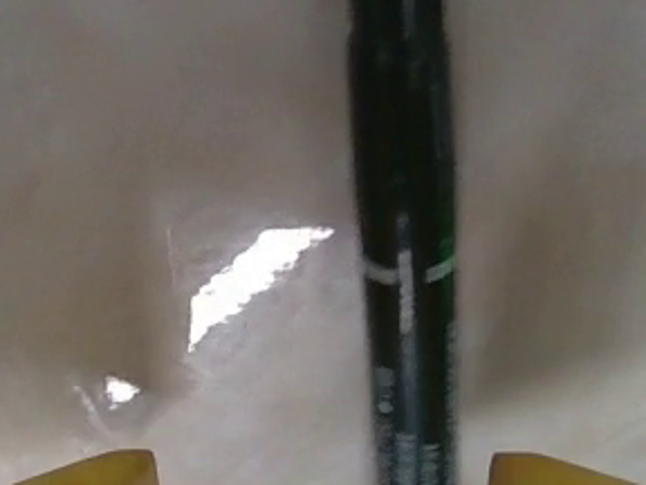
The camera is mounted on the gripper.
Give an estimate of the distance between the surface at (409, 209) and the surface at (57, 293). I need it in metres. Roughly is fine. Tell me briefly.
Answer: Around 0.04 m, point to point.
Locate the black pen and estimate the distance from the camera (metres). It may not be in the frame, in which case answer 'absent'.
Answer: (404, 288), 0.09 m
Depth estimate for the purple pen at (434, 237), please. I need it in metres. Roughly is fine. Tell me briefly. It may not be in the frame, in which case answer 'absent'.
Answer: absent
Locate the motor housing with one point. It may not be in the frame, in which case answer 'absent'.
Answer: absent
